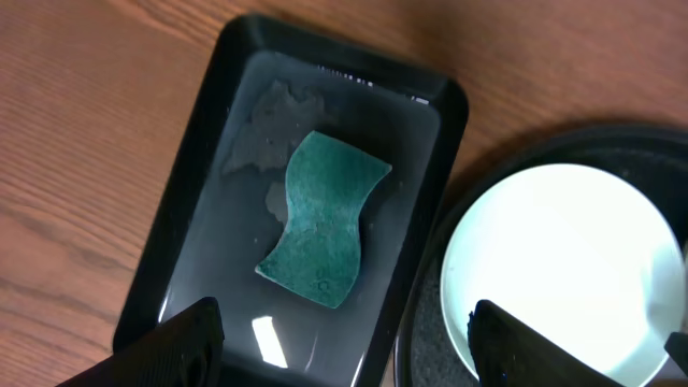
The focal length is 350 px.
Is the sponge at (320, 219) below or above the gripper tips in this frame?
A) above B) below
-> A)
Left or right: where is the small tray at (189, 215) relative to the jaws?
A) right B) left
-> B)
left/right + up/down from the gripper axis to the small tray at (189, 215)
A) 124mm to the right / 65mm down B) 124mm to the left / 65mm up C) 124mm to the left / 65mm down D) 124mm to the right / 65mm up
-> C)
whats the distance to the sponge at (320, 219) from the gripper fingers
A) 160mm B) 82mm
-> A)
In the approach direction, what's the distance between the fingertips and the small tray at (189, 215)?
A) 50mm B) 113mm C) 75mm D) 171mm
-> D)
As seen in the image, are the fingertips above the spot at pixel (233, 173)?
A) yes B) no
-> B)
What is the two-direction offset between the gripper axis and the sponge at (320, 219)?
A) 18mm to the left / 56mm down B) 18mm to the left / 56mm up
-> A)
